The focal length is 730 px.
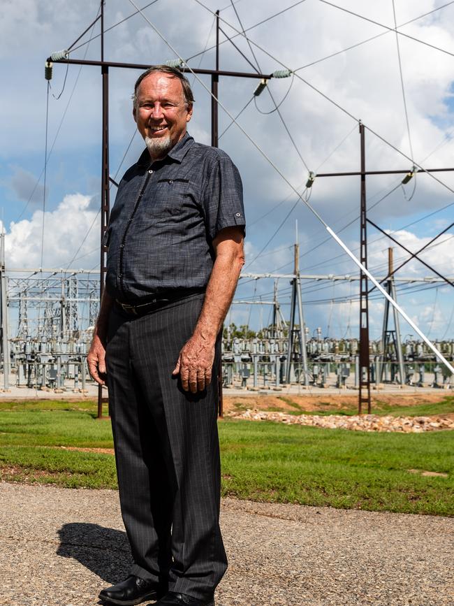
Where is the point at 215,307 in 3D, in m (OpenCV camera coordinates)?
(-0.04, 0.02, 2.67)

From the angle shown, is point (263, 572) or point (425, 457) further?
point (425, 457)

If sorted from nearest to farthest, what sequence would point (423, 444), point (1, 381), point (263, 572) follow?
point (263, 572)
point (423, 444)
point (1, 381)

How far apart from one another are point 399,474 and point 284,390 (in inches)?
804

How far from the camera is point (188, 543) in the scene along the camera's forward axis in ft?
8.72

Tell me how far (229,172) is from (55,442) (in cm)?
717

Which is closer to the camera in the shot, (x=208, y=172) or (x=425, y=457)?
(x=208, y=172)

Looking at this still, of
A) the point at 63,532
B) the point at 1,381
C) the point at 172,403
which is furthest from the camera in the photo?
the point at 1,381

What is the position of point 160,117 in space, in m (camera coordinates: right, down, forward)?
(-0.26, -0.72, 2.85)

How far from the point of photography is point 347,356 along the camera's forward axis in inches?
1407

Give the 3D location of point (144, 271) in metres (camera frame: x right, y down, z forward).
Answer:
(-0.31, -0.12, 2.76)

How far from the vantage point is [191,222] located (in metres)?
2.78

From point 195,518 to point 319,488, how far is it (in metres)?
3.63

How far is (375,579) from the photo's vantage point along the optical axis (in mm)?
3152

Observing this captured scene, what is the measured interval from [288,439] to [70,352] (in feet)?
60.5

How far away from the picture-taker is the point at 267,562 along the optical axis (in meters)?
3.38

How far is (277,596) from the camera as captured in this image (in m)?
2.84

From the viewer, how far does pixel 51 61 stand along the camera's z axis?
1534 cm

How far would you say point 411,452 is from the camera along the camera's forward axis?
9195 mm

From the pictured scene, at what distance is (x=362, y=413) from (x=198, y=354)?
18.6m

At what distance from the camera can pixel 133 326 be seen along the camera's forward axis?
281 cm

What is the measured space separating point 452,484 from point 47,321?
40.9 metres

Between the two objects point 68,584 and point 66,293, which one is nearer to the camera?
point 68,584
